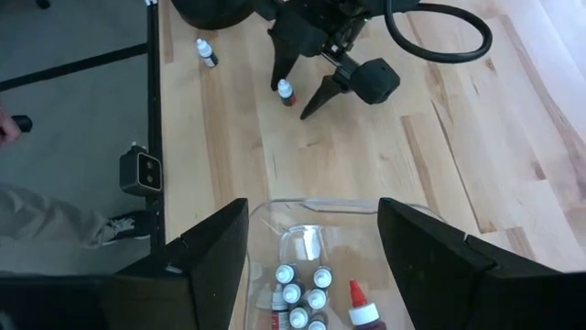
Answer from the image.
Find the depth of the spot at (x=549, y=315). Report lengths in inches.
2

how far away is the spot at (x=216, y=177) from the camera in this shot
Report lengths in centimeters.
38

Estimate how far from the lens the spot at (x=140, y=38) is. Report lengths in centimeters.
159

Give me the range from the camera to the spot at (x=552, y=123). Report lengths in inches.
13

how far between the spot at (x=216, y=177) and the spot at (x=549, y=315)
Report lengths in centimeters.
37

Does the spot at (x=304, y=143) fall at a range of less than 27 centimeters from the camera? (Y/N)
N.

